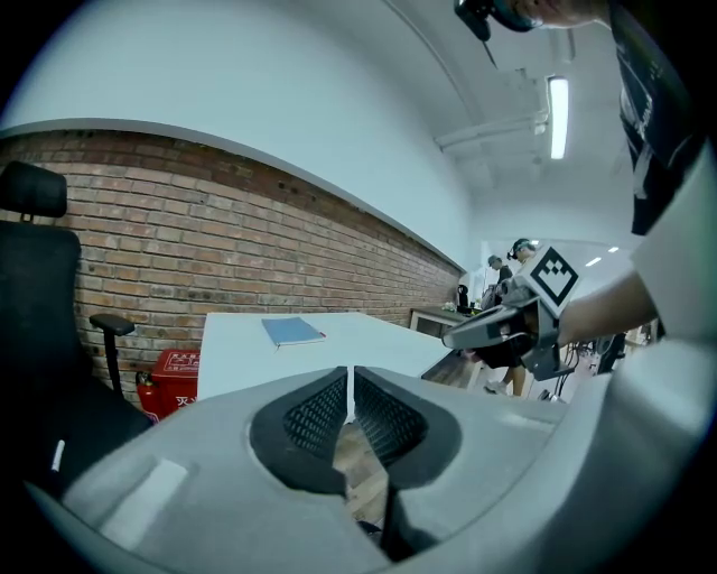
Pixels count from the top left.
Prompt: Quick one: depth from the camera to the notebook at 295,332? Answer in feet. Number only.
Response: 1.7

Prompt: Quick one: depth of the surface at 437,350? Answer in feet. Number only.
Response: 1.9

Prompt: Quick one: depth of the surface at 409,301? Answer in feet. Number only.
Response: 5.6

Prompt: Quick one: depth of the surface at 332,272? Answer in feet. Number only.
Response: 3.4

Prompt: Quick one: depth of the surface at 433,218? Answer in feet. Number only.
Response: 5.4

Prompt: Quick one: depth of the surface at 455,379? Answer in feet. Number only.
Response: 5.5

